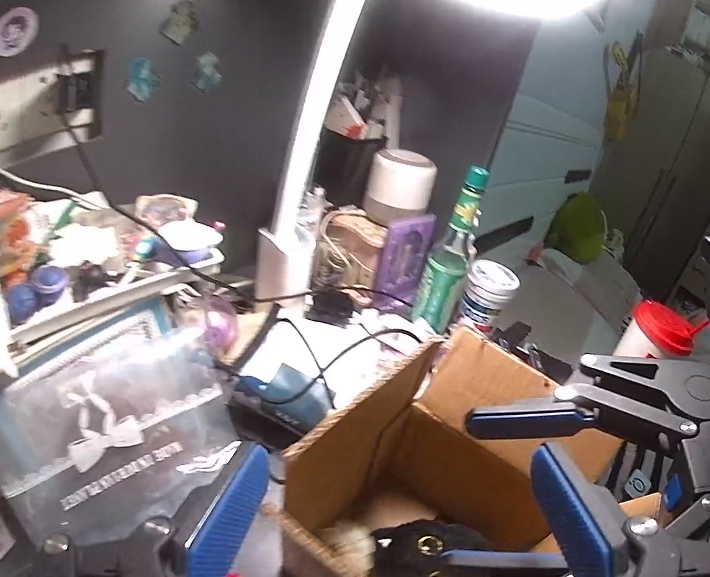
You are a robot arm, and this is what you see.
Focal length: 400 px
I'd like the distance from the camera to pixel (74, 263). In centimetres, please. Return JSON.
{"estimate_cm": 26.6}

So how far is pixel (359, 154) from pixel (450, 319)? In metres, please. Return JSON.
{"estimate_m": 0.266}

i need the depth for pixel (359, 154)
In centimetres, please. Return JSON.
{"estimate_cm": 54.5}

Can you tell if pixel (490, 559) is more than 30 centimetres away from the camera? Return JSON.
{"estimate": false}

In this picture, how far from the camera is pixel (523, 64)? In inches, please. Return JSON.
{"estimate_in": 16.5}

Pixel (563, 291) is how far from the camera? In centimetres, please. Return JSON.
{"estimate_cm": 103.5}

